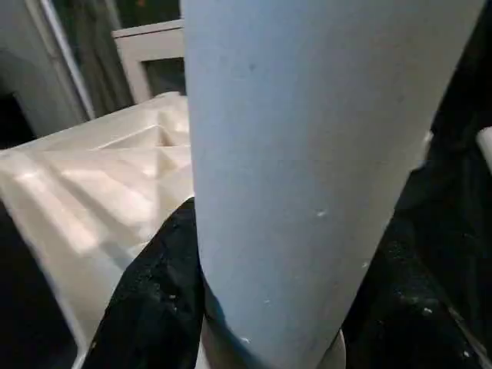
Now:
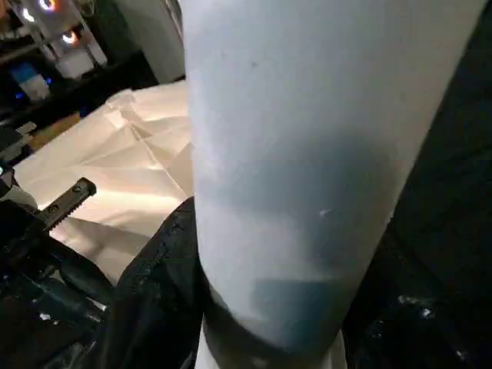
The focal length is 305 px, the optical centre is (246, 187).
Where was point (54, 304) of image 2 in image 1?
out of view
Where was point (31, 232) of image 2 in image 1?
out of view
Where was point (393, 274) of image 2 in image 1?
on the gripper
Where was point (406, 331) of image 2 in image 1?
on the gripper
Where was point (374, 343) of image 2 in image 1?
on the gripper
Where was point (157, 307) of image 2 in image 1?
on the gripper
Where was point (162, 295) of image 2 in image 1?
on the gripper
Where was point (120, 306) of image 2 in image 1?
on the gripper
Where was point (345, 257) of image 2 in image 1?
on the gripper
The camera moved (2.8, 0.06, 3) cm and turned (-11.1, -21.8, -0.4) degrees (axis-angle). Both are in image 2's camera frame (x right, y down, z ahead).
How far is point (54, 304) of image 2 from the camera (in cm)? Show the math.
In image 1: out of view, so can't triangulate
Depth ≈ 19.2 cm
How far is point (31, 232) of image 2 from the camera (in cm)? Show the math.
In image 1: out of view, so can't triangulate
Depth ≈ 19.9 cm
